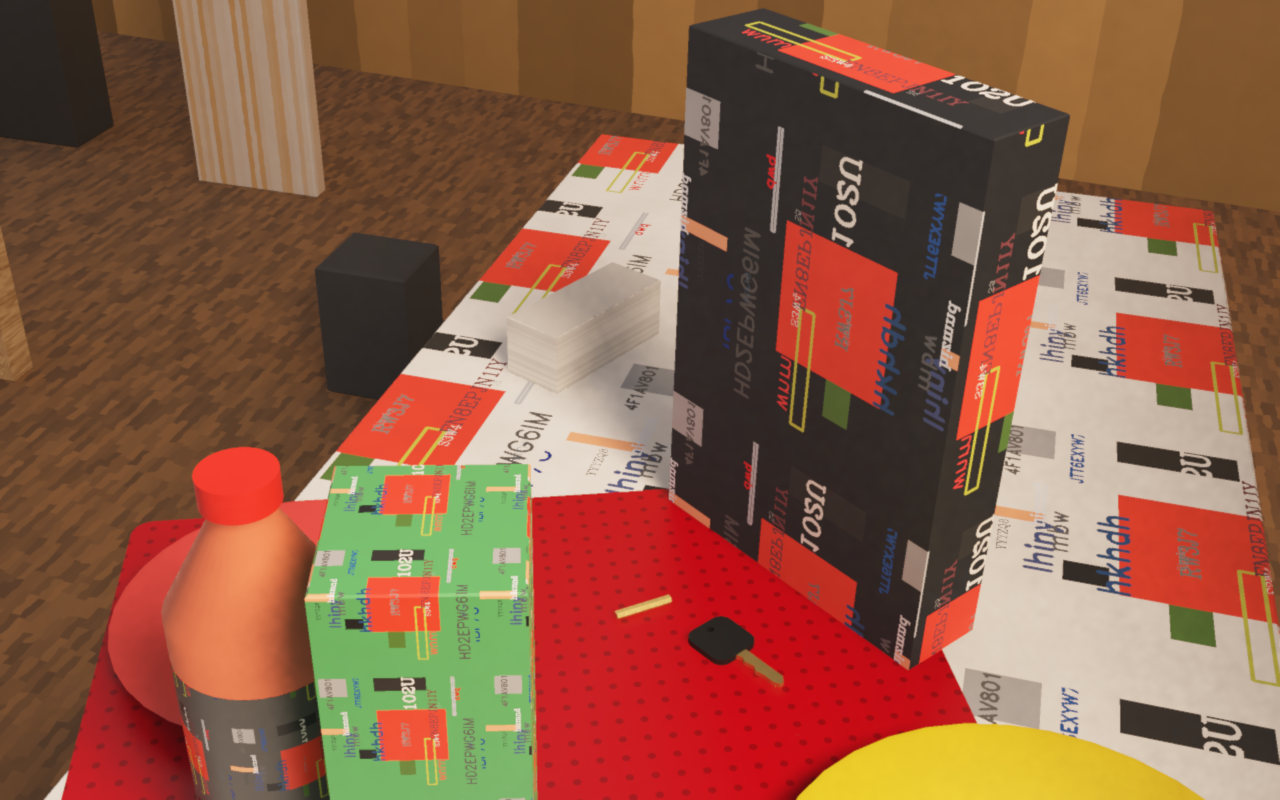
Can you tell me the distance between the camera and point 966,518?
0.68 m

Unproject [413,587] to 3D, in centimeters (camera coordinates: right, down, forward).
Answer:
(-7.2, 6.0, 45.3)

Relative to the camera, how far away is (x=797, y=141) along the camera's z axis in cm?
64.9

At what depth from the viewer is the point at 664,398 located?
3.037 feet

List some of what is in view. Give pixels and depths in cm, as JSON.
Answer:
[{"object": "bottle", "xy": [246, 639], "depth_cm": 50.9}, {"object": "key", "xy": [730, 647], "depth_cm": 71.6}]

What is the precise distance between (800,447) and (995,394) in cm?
11.0

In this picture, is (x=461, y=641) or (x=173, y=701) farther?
(x=173, y=701)

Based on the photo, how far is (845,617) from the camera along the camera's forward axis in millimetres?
734

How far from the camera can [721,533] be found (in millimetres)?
797

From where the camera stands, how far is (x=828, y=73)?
626 mm

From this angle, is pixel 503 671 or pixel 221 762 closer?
pixel 503 671

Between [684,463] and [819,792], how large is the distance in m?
0.24

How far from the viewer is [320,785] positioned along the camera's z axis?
554 mm

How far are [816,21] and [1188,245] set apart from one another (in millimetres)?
1919

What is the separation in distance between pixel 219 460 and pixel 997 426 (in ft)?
1.15

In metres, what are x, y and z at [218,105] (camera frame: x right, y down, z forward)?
(-0.799, -0.558, 2.707)

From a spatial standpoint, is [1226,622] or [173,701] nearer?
[173,701]

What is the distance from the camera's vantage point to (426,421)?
89.5 centimetres
